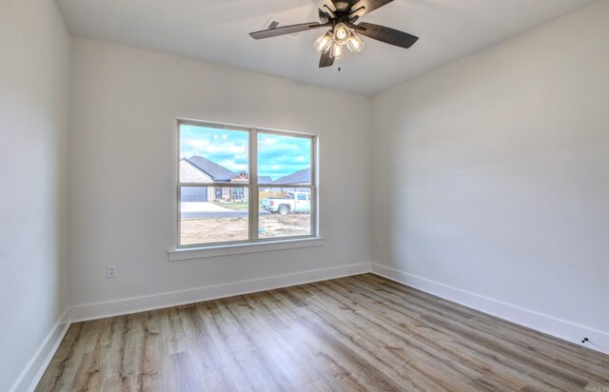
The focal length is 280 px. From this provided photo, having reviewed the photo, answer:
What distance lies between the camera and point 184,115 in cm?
315

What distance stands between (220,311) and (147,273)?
0.89 meters

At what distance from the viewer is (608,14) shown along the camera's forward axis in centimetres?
218

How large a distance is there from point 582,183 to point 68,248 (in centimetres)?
466

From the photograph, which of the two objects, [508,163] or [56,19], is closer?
[56,19]

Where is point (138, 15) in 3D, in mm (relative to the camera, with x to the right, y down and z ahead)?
(-1449, -1574, 2422)

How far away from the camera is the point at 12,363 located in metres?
1.58

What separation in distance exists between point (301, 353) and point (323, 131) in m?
2.88

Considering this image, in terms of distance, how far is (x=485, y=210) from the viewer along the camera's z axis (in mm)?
2977

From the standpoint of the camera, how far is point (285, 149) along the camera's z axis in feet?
12.8

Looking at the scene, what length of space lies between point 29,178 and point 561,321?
4.27 m

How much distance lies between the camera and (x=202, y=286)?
10.6ft

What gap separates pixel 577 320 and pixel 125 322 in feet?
13.3

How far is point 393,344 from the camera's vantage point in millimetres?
2320

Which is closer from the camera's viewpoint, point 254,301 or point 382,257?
point 254,301

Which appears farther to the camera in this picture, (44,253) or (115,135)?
(115,135)

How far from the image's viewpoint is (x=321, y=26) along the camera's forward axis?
77.6 inches

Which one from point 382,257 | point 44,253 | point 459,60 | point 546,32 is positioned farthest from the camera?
point 382,257

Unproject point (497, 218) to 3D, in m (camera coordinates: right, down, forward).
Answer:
(2.00, 0.23, 2.88)

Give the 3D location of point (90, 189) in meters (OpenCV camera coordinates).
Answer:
(-2.12, -0.06, 2.75)

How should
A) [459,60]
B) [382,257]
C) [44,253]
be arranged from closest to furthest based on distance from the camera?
[44,253], [459,60], [382,257]

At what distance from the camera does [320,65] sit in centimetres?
259

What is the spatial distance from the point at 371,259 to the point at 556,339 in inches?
92.2
